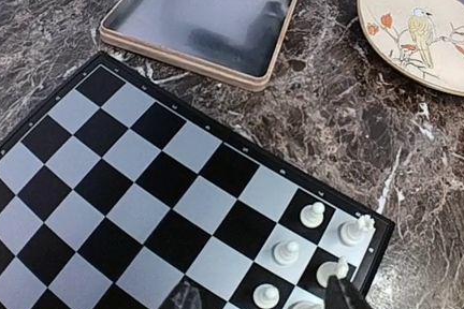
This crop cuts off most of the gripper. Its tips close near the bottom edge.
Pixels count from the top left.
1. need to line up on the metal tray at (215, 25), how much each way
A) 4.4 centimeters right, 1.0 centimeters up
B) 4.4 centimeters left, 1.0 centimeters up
B
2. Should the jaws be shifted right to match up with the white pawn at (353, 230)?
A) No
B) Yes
B
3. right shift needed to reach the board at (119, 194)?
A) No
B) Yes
A
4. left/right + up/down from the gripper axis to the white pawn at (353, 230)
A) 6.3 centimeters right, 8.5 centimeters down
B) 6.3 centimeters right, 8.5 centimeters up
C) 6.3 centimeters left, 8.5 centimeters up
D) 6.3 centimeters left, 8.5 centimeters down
A
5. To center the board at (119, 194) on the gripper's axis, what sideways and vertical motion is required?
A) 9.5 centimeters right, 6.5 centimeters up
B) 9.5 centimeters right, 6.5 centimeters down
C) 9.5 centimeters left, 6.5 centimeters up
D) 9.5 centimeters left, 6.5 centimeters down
D
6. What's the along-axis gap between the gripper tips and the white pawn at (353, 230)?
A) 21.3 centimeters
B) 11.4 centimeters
B
